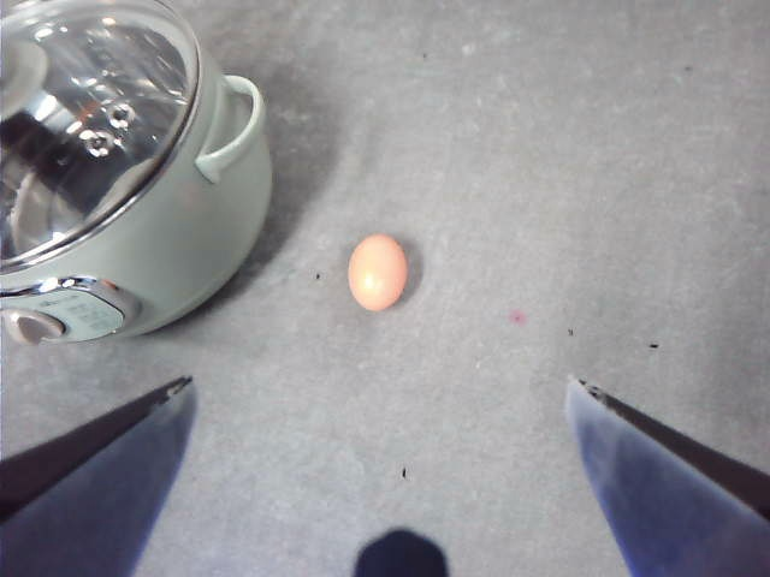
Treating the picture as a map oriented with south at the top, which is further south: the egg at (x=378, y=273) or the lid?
the lid
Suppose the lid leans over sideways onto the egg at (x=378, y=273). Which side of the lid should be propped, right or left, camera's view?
right
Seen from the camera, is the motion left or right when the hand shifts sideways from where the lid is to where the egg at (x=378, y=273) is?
right
